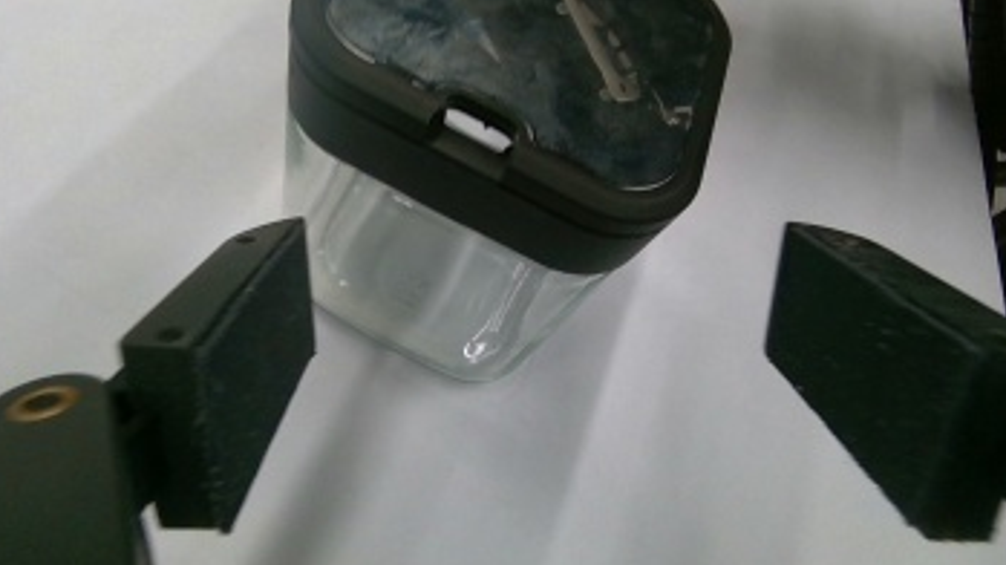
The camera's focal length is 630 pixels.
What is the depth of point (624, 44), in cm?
11.7
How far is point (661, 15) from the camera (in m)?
0.125
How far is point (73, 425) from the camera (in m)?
0.061
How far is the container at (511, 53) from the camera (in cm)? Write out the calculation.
True span ≈ 6.8 cm
Edges: (291, 30), (664, 226)
Span in pixels = √((664 - 291)² + (226 - 30)²) = 421 px
Distance from the camera = focal length · true span / span in pixels = 630 · 6.8 / 421 = 10.2 cm
